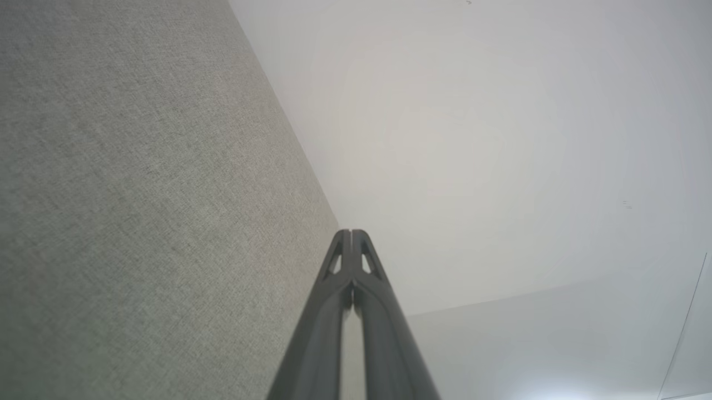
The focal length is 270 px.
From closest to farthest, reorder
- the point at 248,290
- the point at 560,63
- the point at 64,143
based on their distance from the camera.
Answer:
the point at 64,143 < the point at 248,290 < the point at 560,63

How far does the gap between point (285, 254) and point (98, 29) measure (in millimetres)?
221

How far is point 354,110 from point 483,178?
1.098ft

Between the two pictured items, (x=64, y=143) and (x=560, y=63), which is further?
(x=560, y=63)

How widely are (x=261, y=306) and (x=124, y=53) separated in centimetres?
21.1

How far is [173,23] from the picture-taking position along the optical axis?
23.1 cm

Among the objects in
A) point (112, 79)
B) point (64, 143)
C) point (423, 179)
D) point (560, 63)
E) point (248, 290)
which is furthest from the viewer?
point (423, 179)

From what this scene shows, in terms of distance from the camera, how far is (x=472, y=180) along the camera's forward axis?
2.072 feet

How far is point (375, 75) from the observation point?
556mm

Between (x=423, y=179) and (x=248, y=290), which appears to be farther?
(x=423, y=179)

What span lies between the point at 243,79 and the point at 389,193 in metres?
0.435

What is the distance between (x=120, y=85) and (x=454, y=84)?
1.776 ft

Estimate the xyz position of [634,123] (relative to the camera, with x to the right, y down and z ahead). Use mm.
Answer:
(535, -171, 497)

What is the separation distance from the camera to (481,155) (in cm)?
60.1

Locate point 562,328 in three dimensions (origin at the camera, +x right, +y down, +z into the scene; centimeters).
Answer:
(57.7, 33.1, 74.3)

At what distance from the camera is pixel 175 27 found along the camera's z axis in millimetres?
231

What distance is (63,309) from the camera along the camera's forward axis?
0.113 meters

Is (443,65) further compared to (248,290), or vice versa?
(443,65)

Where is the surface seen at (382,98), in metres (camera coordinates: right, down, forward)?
(0.053, -0.241, 0.573)

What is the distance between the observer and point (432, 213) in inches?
27.07

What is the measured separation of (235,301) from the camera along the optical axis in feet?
0.667

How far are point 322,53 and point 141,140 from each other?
0.475 meters

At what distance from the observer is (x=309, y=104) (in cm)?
60.0
